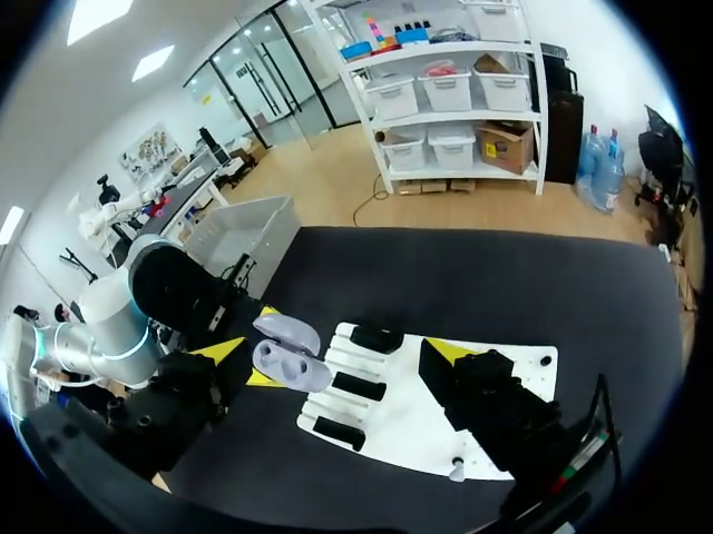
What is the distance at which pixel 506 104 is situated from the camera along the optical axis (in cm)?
83.5

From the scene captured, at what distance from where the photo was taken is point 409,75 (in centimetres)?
109.2

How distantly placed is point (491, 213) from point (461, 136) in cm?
52.3

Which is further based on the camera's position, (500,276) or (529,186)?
(529,186)

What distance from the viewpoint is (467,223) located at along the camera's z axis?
4.218 ft

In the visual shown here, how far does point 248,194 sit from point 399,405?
10.329 ft

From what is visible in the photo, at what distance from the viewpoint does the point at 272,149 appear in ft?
12.701

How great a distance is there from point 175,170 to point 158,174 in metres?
0.339

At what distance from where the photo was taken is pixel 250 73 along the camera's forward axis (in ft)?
8.955

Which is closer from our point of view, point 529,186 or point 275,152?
point 529,186

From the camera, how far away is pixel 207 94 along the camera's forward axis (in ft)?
9.941

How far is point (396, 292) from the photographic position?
328mm

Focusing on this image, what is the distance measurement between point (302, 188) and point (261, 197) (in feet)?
2.086

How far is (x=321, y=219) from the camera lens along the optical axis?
1859 mm

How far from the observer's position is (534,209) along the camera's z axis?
112.0 centimetres

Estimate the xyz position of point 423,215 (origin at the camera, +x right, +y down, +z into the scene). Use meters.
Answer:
(0.529, -0.291, 1.467)

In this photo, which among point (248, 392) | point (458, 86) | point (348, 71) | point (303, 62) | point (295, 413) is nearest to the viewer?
point (295, 413)

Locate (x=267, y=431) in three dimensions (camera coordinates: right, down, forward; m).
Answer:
(-0.103, 0.237, 0.249)

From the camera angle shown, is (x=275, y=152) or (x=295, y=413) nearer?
(x=295, y=413)

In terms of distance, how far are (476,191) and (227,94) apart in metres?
4.227

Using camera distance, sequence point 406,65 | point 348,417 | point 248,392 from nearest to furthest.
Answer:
point 348,417, point 248,392, point 406,65

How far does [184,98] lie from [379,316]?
5178mm

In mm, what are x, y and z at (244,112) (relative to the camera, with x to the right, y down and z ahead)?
(-1771, -2642, 3365)
